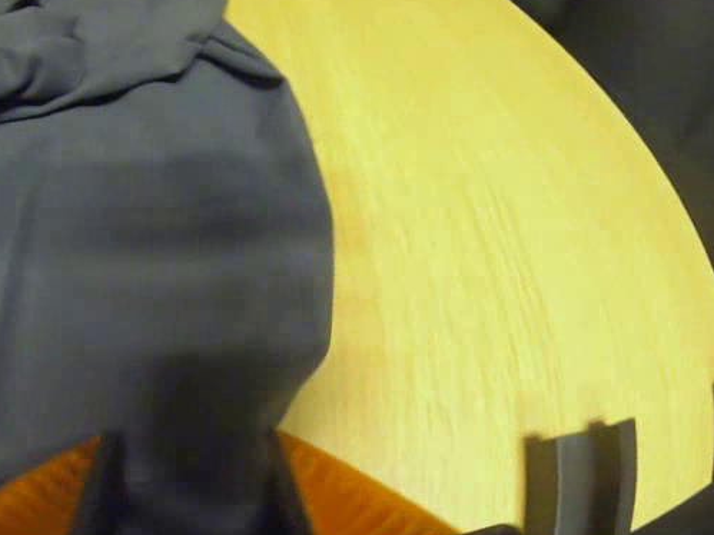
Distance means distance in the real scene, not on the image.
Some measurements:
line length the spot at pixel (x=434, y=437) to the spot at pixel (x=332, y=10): 0.34 metres
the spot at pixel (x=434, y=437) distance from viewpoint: 0.15 metres
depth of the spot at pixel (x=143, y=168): 0.17 metres
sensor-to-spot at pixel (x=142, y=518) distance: 0.11 metres
